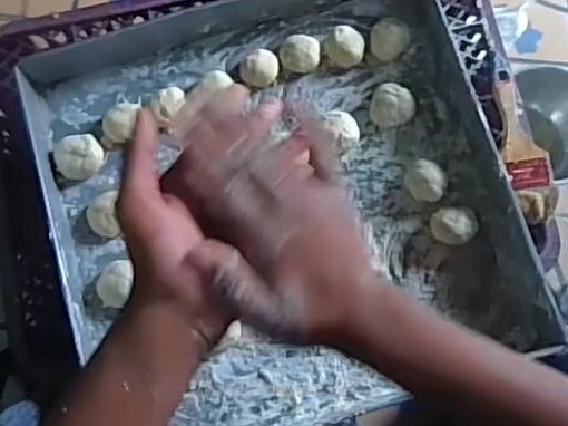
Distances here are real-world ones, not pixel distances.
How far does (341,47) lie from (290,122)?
10.1 centimetres

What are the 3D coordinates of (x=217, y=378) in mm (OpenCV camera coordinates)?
(-68, 171, 635)

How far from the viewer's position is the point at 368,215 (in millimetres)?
683

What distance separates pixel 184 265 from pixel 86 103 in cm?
43.0

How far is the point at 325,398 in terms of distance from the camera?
63.3cm

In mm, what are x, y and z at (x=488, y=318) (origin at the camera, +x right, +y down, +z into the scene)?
(212, 110, 648)

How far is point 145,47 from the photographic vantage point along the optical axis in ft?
2.347

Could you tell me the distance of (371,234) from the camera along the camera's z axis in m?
0.677

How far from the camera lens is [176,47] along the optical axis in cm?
71.8

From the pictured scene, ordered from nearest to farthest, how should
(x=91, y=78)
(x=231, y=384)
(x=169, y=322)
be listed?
1. (x=169, y=322)
2. (x=231, y=384)
3. (x=91, y=78)

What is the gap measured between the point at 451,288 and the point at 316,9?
359mm

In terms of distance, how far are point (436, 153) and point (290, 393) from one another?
30.4 centimetres

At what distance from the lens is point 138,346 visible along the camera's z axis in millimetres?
333

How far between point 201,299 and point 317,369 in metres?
0.328

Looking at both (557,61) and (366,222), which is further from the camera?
(557,61)

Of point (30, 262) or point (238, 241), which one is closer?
point (238, 241)

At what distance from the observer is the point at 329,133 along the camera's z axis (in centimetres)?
67.4

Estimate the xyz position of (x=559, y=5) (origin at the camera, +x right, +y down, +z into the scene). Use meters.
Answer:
(0.455, -0.342, 1.045)

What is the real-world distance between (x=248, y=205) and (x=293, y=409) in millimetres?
342

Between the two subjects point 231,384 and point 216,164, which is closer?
point 216,164

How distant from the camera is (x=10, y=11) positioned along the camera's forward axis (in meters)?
1.036

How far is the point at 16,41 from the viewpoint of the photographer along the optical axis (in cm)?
73.4

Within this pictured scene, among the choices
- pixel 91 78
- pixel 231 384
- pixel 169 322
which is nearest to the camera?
pixel 169 322
